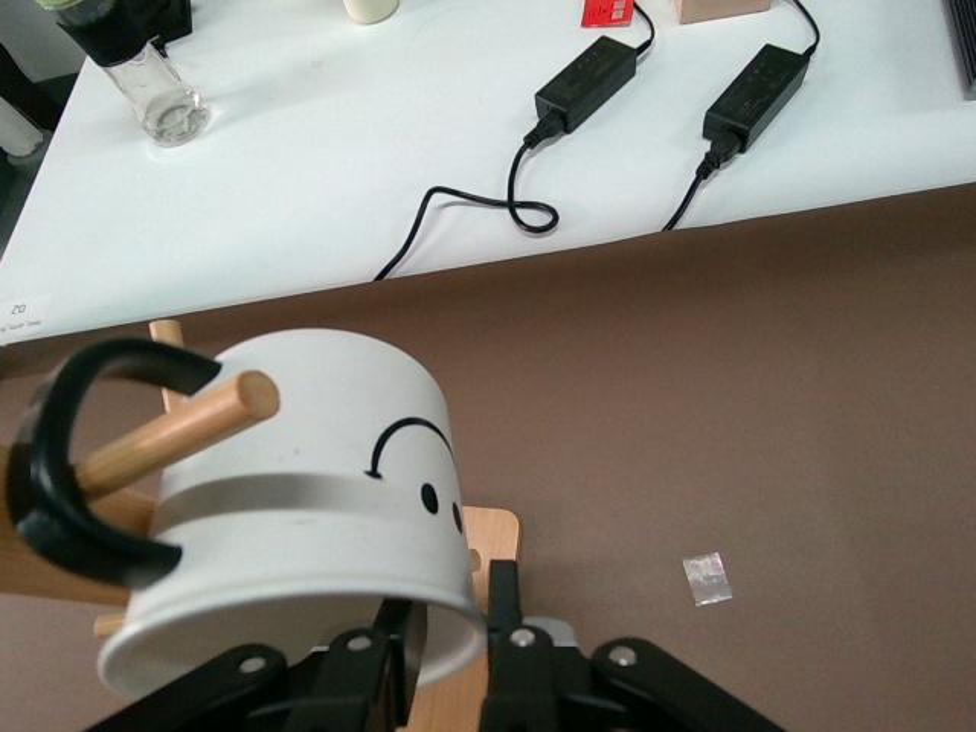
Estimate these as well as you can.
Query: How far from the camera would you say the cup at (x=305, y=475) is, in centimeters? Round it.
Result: 14
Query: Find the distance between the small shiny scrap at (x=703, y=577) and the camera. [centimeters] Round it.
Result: 38
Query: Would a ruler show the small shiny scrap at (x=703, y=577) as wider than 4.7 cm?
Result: nope
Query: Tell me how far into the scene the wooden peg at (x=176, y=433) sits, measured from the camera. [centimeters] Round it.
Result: 11
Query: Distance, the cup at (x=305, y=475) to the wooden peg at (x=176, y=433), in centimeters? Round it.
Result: 3
